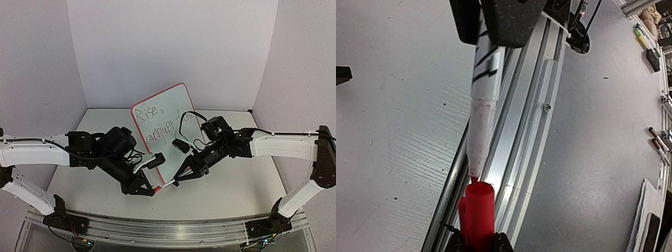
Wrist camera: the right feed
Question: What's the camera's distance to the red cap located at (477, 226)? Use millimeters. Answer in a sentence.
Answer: The estimated depth of the red cap located at (477, 226) from the camera is 81 mm.

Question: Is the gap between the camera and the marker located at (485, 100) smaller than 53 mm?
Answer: no

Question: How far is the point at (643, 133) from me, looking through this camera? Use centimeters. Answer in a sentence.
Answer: Seen from the camera, the point at (643, 133) lies at a depth of 49.7 cm.

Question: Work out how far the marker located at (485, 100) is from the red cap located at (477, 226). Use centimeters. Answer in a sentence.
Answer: The segment joining the marker located at (485, 100) and the red cap located at (477, 226) has a length of 4.6 cm.

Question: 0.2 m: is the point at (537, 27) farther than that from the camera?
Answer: yes

